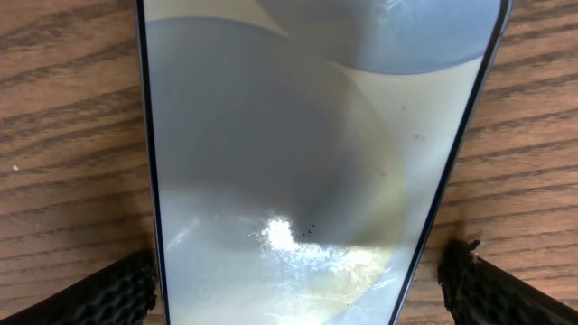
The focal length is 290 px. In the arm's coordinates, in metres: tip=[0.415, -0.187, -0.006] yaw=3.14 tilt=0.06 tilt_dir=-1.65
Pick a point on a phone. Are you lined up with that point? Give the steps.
Phone: pixel (312, 95)
Spot straight below the gripper: (286, 266)
Error right in the image ≈ 0.006 m
Error up in the image ≈ 0.056 m
Image right, in the arm's axes = (cos(yaw), sin(yaw)) = (cos(3.14), sin(3.14)) = (-1.000, 0.002)
Image up, in the arm's axes = (-sin(yaw), cos(yaw)) = (-0.002, -1.000)
Move = error right × image right + error up × image up = 0.006 × (-1.000, 0.002) + 0.056 × (-0.002, -1.000) = (-0.006, -0.056) m
Target = tip + move = (0.415, -0.187) + (-0.006, -0.056) = (0.409, -0.243) m
Length of the move = √((-0.006)² + (-0.056)²) = 0.056 m
Lined up (within 0.02 m)? 0.056 ≥ 0.02, so no
